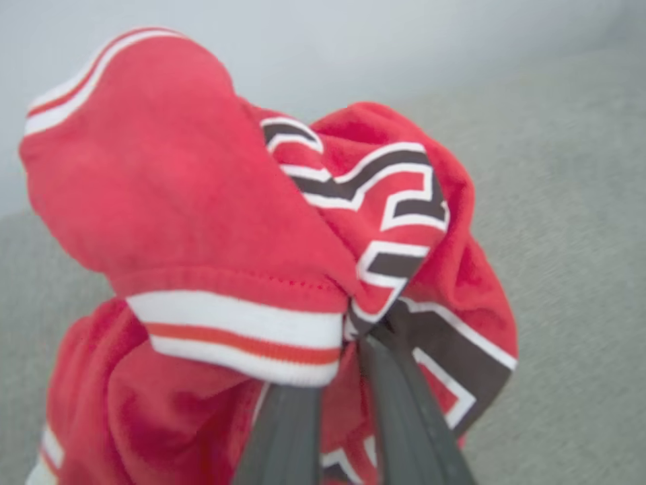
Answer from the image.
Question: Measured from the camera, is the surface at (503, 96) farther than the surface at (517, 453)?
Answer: Yep

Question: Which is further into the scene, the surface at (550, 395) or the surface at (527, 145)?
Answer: The surface at (527, 145) sits farther back.

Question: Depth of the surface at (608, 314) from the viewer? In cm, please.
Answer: Maybe 19.4 cm.

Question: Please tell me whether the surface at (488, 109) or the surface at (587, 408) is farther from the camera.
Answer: It would be the surface at (488, 109).

